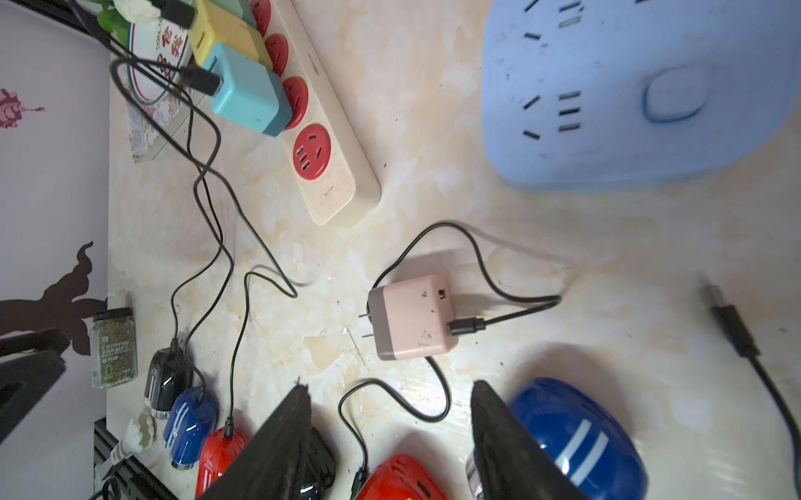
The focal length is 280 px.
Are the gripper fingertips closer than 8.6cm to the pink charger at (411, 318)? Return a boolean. true
